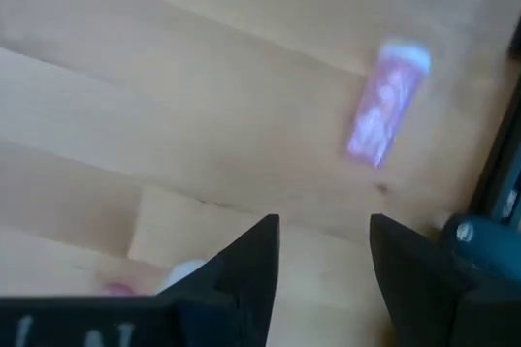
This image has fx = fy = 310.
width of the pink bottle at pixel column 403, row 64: 2.6 cm
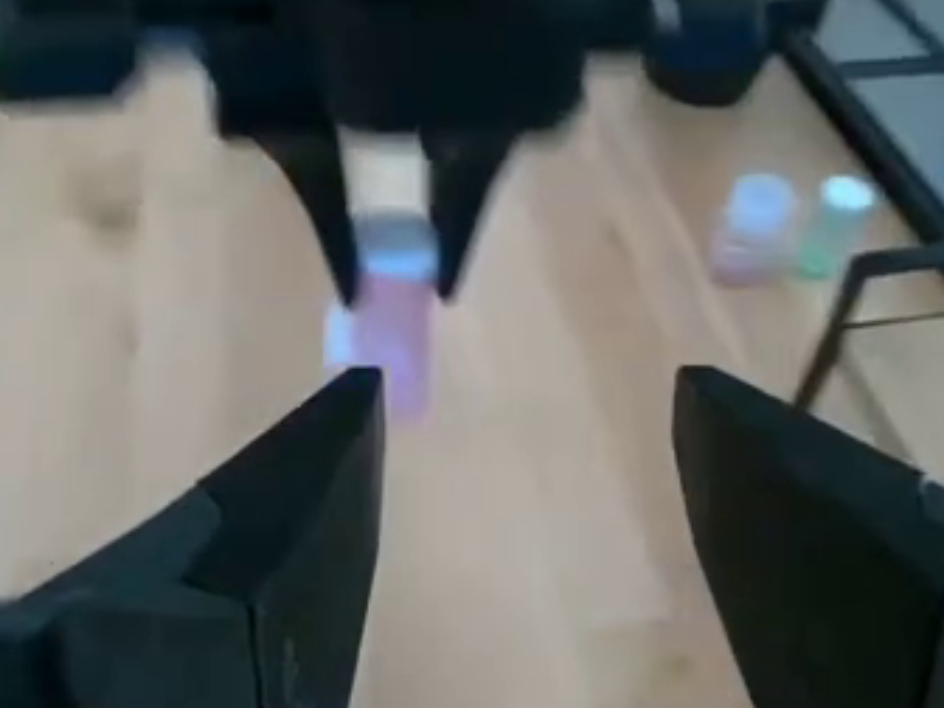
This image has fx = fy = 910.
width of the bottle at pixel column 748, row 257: 3.7 cm
